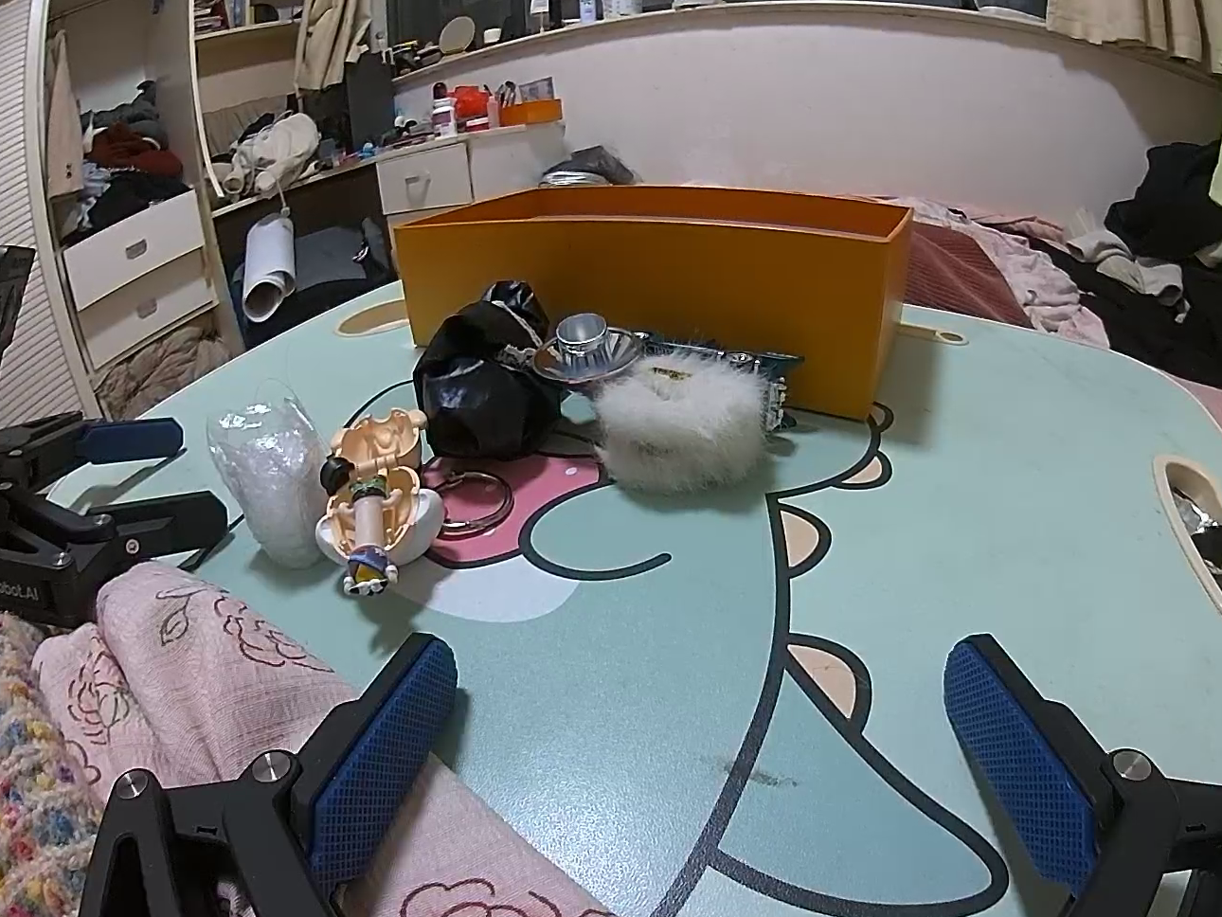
the white fluffy pom-pom width estimate - 4.6 cm
farther one between the orange box at (739, 269) and the bag - The orange box
